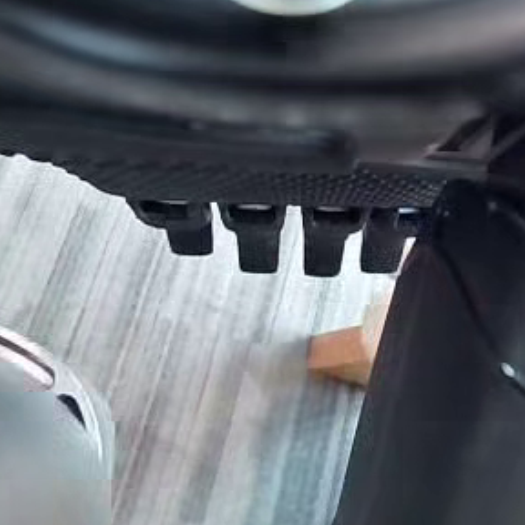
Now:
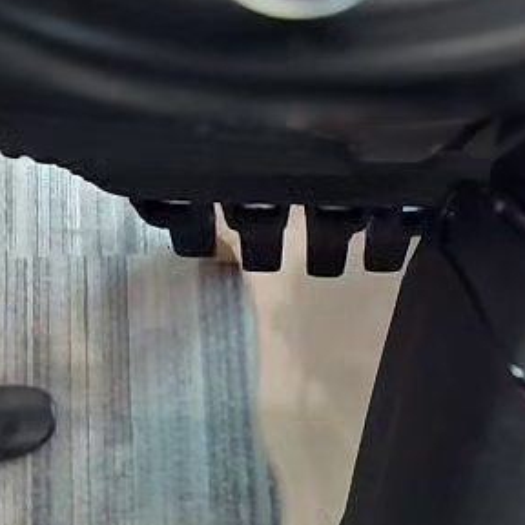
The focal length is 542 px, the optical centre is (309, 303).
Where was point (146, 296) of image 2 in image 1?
[260, 391]
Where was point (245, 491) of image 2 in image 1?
out of view
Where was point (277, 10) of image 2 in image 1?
moved
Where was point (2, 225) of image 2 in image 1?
[169, 291]
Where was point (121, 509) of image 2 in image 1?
out of view
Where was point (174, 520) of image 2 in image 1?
out of view
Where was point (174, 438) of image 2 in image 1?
out of view
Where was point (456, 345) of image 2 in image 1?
on the gripper
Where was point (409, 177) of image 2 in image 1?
on the gripper
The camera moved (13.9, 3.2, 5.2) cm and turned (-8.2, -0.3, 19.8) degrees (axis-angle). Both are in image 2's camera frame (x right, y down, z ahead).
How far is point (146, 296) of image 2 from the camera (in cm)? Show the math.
Same point in image 1: (260, 391)
Lens distortion: small
With the camera's turn undone = (260, 391) rotated by (8.2, 0.3, -19.8) degrees = (283, 325)
Shift in x = 283 − 146 = 137 px
Pixels from centre = 283 − 309 = -26 px
Depth = (focal length × move right − pixels from centre × move ahead) ÷ shift = (542 × 13.9 − (-26) × 5.2) ÷ 137 = (7533.8 − (-135.2)) ÷ 137 = 7669 ÷ 137 = 56.0 cm
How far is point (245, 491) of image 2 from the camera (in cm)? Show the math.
Same point in image 1: out of view, so can't triangulate
Estimated depth ≈ 57.8 cm
